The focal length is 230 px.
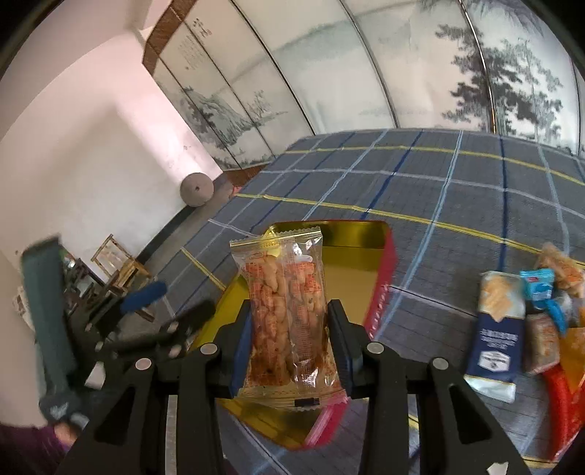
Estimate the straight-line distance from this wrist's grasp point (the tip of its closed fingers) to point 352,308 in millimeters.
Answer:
108

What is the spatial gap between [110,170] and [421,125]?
10.290 ft

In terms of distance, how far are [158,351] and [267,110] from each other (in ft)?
4.89

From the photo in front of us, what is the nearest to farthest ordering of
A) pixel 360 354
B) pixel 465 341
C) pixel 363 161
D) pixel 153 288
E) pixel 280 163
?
pixel 360 354, pixel 465 341, pixel 153 288, pixel 363 161, pixel 280 163

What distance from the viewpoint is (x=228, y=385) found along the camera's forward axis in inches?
2.40

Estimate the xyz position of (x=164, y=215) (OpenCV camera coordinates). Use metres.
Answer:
(-1.722, -0.454, 2.682)

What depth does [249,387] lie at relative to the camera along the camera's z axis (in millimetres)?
94

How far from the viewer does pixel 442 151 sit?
325 mm

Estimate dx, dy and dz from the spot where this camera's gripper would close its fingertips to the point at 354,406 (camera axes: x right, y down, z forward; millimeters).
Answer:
(50, 92, 18)

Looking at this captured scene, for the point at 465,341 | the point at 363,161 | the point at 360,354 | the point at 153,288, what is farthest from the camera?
the point at 363,161

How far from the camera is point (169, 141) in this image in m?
2.43

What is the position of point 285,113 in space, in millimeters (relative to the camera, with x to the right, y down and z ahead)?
(-40, -822, 1191)

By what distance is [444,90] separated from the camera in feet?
1.85

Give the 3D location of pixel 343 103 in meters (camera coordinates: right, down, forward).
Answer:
(0.260, -0.732, 0.936)

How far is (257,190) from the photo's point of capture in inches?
21.30

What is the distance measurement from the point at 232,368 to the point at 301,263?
2.46 inches

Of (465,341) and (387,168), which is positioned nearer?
(465,341)

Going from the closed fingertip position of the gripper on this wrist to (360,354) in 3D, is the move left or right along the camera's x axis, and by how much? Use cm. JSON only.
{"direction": "right", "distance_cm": 2.4}

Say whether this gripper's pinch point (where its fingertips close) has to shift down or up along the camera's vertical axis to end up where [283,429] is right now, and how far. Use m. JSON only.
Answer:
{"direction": "down", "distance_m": 0.120}

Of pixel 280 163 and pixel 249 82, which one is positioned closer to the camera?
pixel 280 163

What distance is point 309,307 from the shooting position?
10.6cm

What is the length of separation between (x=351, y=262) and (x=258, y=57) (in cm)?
130.0

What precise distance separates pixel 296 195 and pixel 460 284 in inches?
13.10

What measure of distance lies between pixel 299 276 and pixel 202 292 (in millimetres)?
290

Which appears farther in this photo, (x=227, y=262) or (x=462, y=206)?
(x=227, y=262)

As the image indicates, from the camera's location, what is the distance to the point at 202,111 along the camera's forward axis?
158.5 cm

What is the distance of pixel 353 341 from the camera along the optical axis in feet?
0.26
